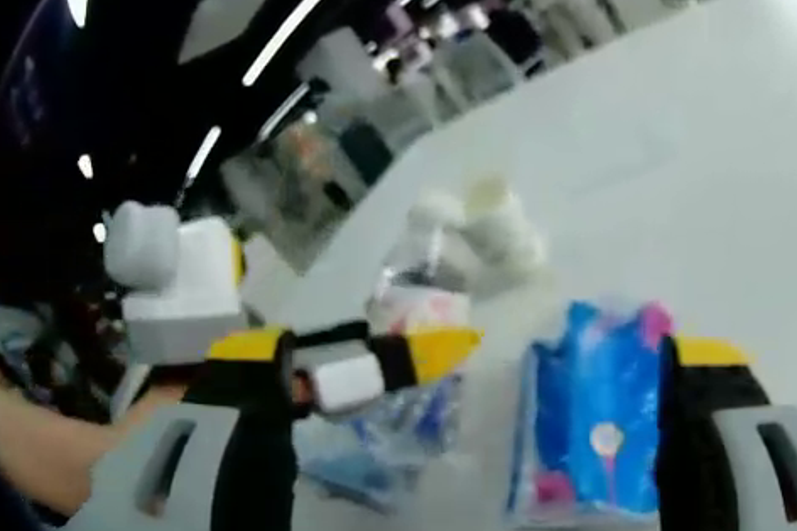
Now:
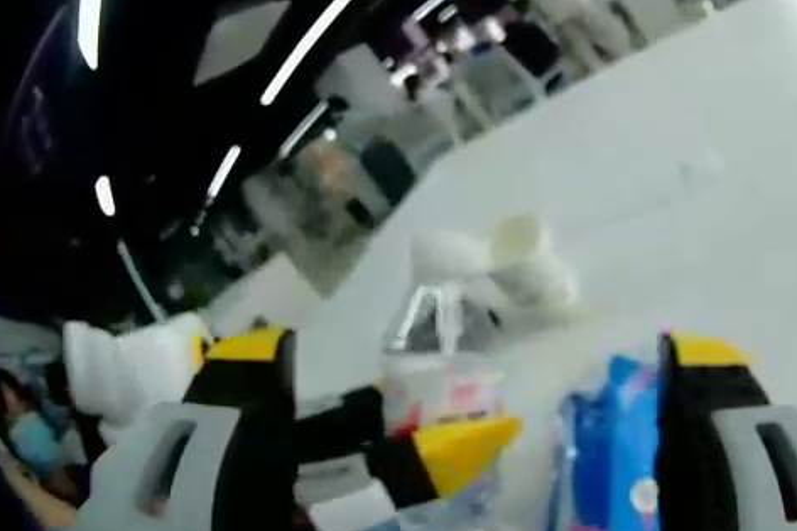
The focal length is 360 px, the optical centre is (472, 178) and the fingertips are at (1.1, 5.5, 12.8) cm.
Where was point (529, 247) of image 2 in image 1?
[496, 202]
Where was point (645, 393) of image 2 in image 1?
[606, 340]
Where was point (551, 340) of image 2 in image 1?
[517, 297]
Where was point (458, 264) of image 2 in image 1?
[435, 212]
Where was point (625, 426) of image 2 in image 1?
[585, 371]
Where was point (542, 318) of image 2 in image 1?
[508, 277]
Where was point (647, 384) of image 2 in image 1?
[607, 332]
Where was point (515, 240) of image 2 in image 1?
[485, 197]
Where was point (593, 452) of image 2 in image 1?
[555, 399]
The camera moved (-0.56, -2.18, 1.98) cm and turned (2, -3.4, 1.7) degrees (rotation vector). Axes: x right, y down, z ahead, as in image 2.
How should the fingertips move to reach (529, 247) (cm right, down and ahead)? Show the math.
In image 1: (496, 202)
Lens distortion: too large to triangulate
Estimated depth ~ 27.6 cm
Right of the camera ~ 4.5 cm
Down from the camera ~ 5.4 cm
From the fingertips = (right, down, depth) - fingertips = (4.5, 5.4, 27.6) - (1.1, 5.5, 12.8) = (3.4, -0.1, 14.8) cm
Between the fingers? no
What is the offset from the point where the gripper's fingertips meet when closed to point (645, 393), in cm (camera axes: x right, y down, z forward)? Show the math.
In image 1: (606, 340)
Lens distortion: too large to triangulate
Estimated depth ~ 16.2 cm
Right of the camera ~ 10.0 cm
Down from the camera ~ 12.3 cm
From the fingertips = (right, down, depth) - fingertips = (10.0, 12.3, 16.2) - (1.1, 5.5, 12.8) = (8.9, 6.8, 3.4) cm
Between the fingers? no
